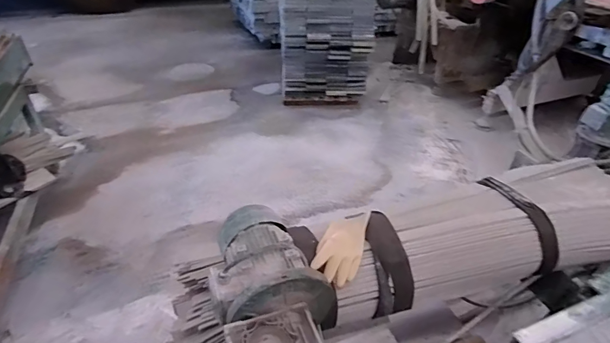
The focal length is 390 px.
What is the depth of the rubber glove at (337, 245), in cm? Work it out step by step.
Edges: (367, 211), (337, 288)
Actual size ≈ 20.9 cm
Size in pixels = √((367 − 337)² + (288 − 211)²) = 83 px
Depth = focal length × actual size ÷ size in pixels = 390 × 20.9 ÷ 83 = 98.2 cm
